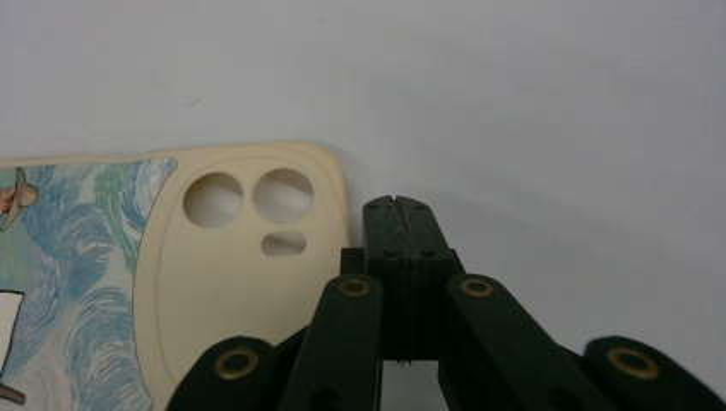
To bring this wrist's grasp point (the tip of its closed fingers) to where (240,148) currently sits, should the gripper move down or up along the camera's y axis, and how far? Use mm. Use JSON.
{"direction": "up", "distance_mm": 25}

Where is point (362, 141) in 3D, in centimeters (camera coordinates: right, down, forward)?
(0.0, -2.2, 13.1)

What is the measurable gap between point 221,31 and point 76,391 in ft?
0.43

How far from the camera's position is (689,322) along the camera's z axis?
111 millimetres

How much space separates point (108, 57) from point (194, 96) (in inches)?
1.59

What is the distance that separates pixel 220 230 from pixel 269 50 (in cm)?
7.6

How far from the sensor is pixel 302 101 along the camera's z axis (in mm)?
137

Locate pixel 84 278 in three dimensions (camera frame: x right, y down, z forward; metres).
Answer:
(-0.078, 0.021, 0.104)

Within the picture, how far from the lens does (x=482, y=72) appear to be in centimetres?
14.1

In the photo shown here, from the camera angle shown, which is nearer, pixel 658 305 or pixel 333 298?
pixel 333 298

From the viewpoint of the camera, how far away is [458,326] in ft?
0.21

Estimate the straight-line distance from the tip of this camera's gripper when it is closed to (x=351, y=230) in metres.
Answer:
0.01

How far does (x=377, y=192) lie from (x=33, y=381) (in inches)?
4.22

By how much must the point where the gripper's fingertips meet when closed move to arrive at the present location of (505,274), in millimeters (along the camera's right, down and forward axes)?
(36, 15, 3)

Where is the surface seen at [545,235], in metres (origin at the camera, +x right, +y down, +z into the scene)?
(0.059, 0.010, 0.120)

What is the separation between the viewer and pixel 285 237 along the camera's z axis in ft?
0.38

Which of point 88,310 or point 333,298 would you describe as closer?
point 333,298

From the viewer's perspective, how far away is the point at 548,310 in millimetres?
112

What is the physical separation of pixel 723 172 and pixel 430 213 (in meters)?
0.11

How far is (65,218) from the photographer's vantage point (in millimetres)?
109

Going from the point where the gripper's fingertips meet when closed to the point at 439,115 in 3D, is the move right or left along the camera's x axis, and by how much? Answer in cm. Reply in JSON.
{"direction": "right", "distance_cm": 1.9}

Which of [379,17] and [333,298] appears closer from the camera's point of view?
[333,298]

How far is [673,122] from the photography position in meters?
0.13

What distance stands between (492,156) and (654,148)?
0.191 ft

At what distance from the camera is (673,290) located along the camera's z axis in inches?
4.50

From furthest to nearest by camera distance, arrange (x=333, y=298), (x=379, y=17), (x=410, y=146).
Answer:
(x=379, y=17) → (x=410, y=146) → (x=333, y=298)

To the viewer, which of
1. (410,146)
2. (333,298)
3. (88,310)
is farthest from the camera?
(410,146)
